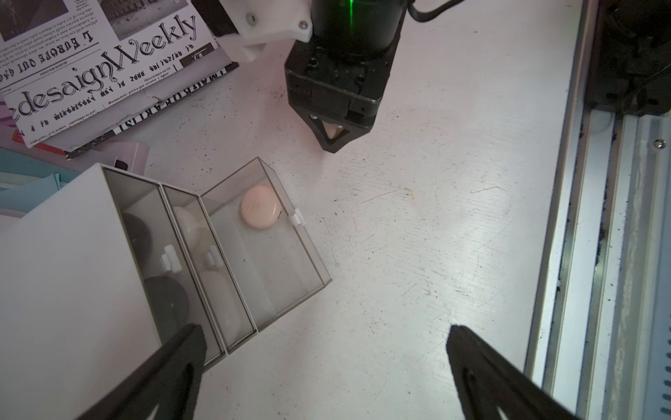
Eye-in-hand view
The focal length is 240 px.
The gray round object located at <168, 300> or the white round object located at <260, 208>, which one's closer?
The gray round object, it seems.

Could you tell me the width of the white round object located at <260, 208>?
roughly 4.9 centimetres

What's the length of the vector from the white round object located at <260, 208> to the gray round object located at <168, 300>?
Somewhere around 14.5 centimetres.

